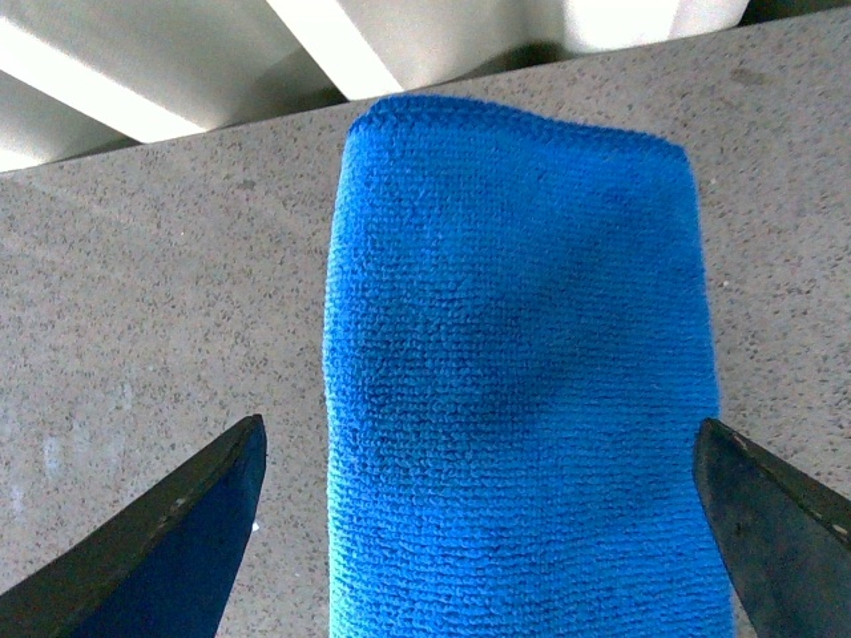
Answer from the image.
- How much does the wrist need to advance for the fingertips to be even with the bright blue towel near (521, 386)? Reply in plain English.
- Counting only the direction the gripper points, the bright blue towel near (521, 386) is ahead of the jaw tips by 3.4 cm.
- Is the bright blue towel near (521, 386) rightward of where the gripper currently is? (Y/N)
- Y.
